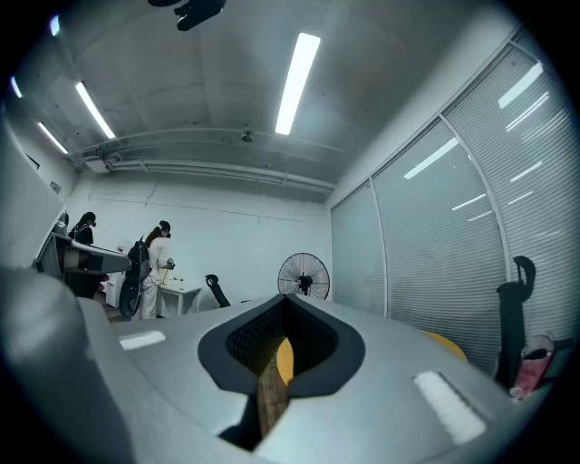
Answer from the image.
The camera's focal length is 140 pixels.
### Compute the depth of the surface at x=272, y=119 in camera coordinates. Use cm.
201.7

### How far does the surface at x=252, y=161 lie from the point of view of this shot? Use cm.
253.2

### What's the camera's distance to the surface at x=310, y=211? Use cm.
272.9

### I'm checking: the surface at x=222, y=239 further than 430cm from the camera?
No.

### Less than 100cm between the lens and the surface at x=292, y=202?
No.

